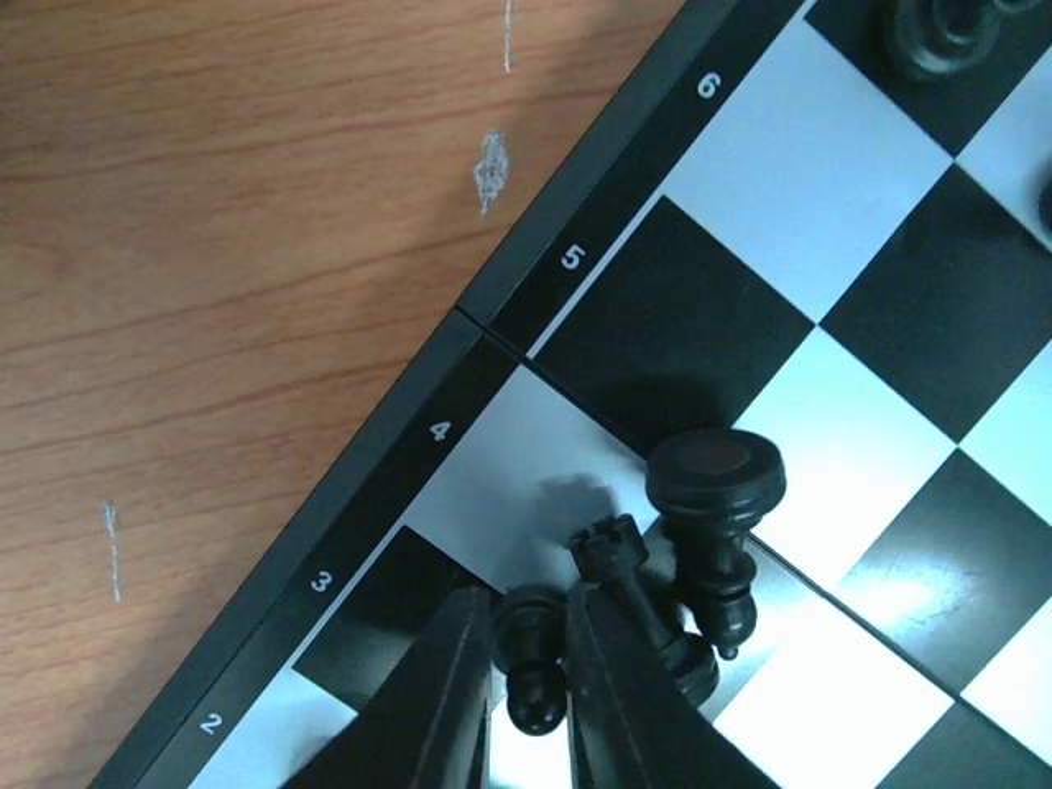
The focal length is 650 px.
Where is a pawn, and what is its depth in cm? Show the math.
Location: (531, 612)
Edges: (528, 585), (531, 735)
Span in pixels = sqrt((531 - 528)**2 + (735 - 585)**2) = 150 px
True span ~ 2.3 cm
Distance = focal length * true span / span in pixels = 650 * 2.3 / 150 = 10.0 cm
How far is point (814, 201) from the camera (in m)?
0.096
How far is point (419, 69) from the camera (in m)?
0.107
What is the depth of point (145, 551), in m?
0.118
